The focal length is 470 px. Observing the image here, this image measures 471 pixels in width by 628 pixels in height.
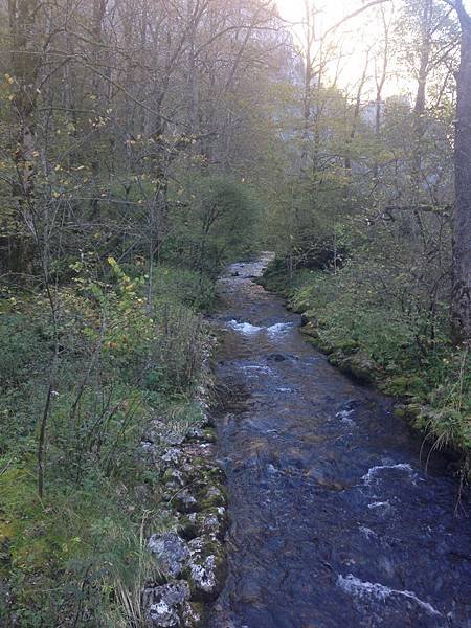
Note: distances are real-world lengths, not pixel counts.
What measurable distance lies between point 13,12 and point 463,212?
26.2 feet

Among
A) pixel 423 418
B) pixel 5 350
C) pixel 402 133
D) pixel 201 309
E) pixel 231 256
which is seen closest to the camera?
pixel 5 350

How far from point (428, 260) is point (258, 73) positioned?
1954 cm

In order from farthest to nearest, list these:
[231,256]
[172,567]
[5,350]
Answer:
1. [231,256]
2. [5,350]
3. [172,567]

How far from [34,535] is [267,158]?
20.0 m

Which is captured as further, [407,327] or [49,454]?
[407,327]

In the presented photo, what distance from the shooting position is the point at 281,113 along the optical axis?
21844 mm

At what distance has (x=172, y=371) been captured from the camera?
7613 mm

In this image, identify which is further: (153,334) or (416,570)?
(153,334)

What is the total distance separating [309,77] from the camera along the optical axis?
20531 millimetres

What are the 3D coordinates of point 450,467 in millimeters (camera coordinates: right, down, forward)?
(2879, 2053, 6266)

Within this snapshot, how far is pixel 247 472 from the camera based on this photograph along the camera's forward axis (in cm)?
611

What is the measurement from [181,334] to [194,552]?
4.27 meters

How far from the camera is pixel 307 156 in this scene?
2005 centimetres

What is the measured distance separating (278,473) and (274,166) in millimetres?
16877

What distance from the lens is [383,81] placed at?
24.7 metres

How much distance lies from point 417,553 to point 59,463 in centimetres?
367

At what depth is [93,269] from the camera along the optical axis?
23.9 feet

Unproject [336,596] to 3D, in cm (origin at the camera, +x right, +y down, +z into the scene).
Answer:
(91, 253, 420)

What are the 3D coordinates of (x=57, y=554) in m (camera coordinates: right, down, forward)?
(-1.35, 1.81, 3.54)

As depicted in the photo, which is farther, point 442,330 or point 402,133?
point 402,133

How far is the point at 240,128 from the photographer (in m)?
22.4

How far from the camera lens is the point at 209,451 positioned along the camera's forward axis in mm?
6367
